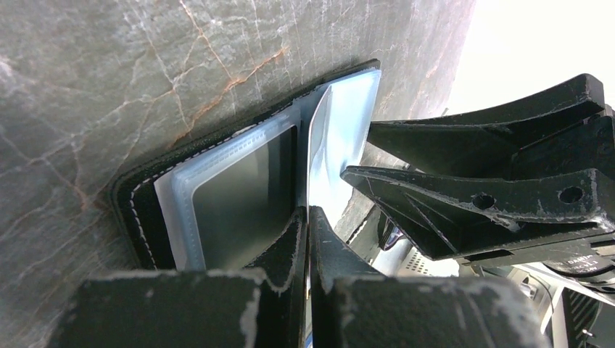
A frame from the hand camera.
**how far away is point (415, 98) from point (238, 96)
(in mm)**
285mm.

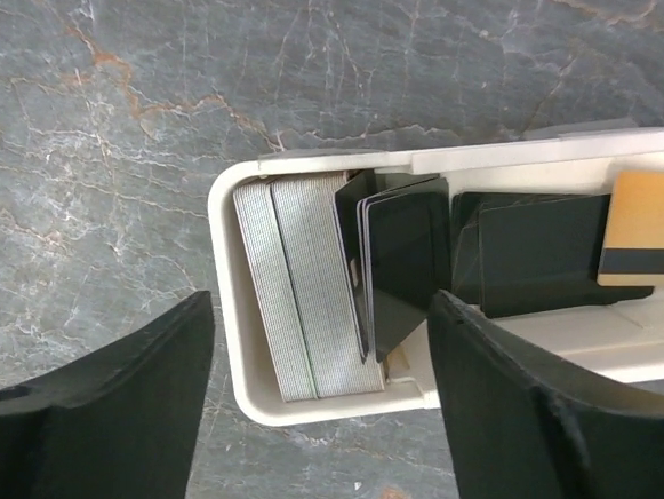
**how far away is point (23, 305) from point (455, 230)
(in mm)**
206mm.

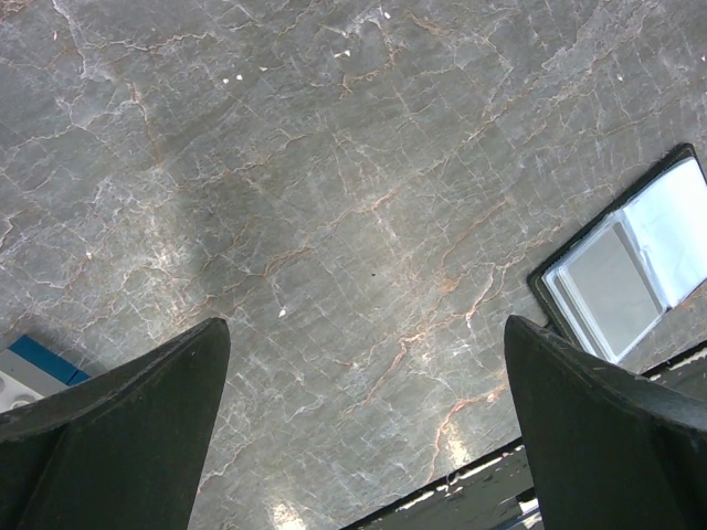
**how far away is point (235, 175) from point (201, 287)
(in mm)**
66mm.

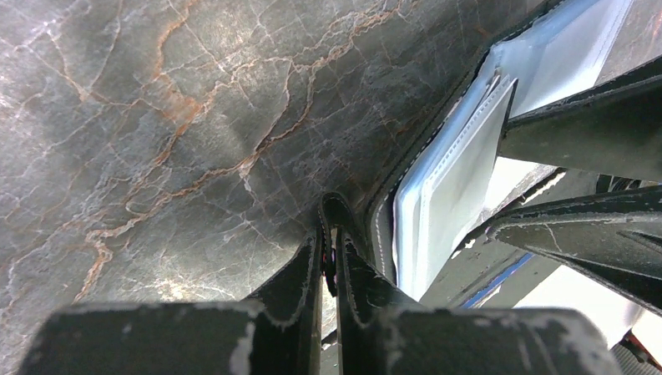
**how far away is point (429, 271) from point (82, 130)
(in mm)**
115mm.

